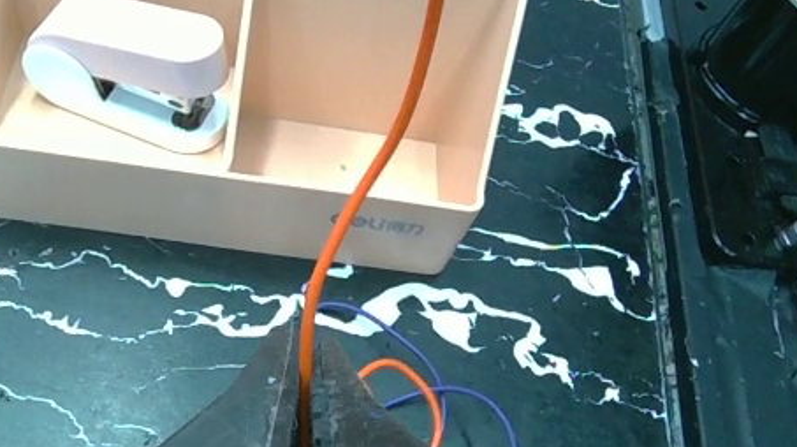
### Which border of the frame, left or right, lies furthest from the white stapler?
right

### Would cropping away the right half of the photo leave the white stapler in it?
yes

